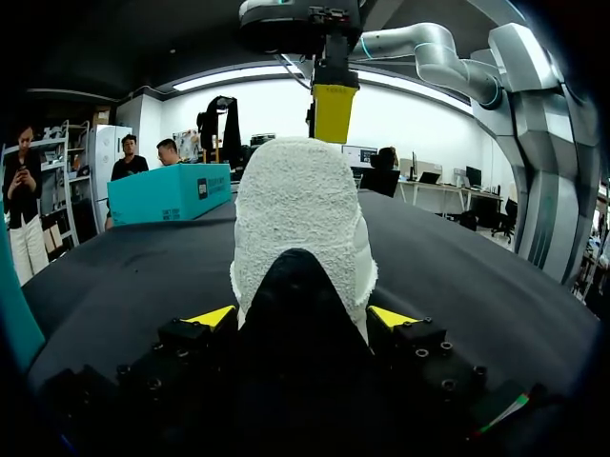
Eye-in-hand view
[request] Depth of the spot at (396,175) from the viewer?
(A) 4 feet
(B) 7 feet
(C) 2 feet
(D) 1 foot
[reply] (B)
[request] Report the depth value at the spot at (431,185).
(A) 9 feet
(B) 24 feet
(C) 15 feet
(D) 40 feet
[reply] (A)
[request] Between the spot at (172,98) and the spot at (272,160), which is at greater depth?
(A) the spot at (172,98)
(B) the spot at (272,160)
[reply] (A)
